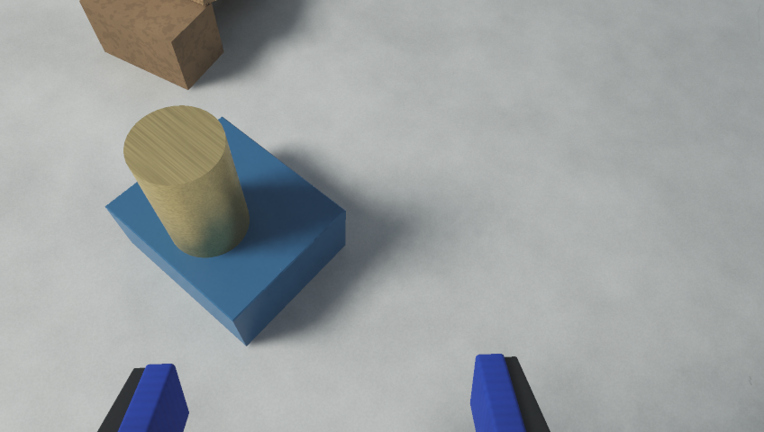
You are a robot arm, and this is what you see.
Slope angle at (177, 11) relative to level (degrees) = 0
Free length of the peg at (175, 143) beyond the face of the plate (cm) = 5.1
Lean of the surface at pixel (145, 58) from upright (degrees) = 0
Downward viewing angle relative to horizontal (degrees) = 61
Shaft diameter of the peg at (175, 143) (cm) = 3.1
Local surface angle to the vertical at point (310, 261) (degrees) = 0
